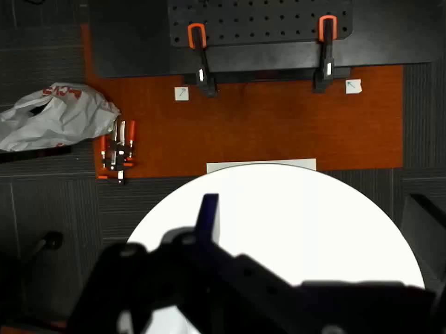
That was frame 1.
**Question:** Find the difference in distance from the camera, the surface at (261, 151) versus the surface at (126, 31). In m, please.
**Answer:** 0.7 metres

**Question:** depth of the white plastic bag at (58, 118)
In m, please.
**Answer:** 1.2 metres

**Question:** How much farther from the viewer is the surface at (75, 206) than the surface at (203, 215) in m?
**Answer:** 1.3 metres

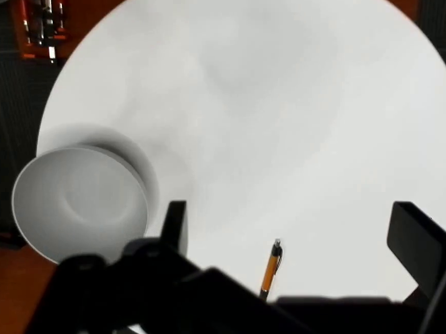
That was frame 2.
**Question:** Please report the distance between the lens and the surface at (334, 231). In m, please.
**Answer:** 0.6 metres

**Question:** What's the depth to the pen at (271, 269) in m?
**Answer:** 0.6 metres

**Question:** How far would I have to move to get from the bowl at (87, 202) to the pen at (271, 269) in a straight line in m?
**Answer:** 0.3 metres

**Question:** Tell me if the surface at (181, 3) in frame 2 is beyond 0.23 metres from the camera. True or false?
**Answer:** true

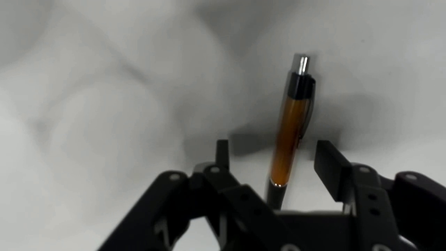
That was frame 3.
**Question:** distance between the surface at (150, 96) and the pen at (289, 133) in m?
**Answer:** 0.1 metres

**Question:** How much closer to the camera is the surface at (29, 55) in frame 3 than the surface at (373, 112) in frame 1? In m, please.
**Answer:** 1.1 metres

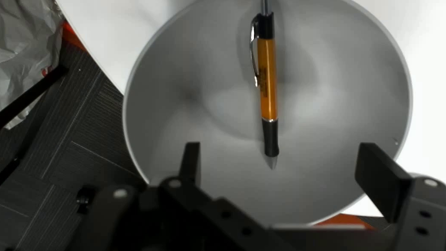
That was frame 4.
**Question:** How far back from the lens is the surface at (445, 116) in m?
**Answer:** 0.3 metres

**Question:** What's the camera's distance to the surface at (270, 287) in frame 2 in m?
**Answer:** 0.6 metres

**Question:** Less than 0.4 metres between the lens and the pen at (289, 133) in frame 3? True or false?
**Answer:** true

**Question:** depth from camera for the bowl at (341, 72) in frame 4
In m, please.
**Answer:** 0.2 metres

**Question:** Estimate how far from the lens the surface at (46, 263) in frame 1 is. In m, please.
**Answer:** 1.5 metres

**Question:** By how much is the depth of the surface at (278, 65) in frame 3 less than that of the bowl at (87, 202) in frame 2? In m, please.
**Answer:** 0.4 metres

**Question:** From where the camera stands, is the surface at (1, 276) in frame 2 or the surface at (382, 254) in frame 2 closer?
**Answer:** the surface at (382, 254) in frame 2

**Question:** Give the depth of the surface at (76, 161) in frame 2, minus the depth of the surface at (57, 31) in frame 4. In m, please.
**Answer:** -0.4 metres

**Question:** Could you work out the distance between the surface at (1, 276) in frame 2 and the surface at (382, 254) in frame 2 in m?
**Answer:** 1.4 metres

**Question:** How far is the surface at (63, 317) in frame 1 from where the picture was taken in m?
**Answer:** 1.5 metres

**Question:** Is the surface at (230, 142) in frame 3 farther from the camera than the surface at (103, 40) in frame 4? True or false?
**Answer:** false

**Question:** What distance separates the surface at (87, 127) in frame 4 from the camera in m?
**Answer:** 1.1 metres

